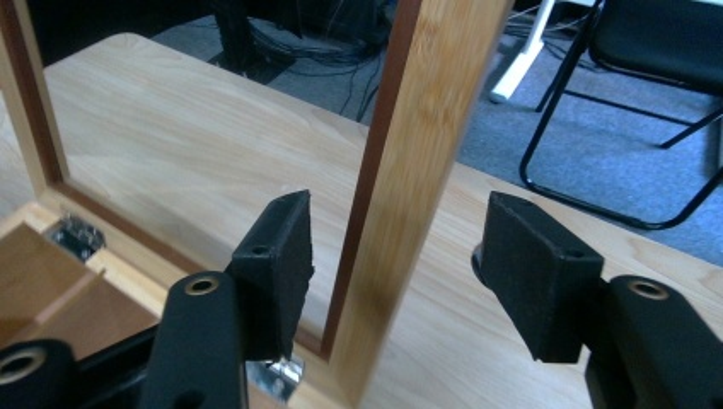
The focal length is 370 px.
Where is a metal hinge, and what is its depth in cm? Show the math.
Position in the image: (74, 234)
Endpoints: (68, 249), (86, 223)
Span in pixels = √((86 - 68)² + (249 - 223)²) = 32 px
Real span ≈ 1.8 cm
Depth = focal length × real span / span in pixels = 370 × 1.8 / 32 = 20.8 cm
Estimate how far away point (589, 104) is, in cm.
135.3
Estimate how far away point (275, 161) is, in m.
0.35
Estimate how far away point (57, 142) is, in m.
0.21
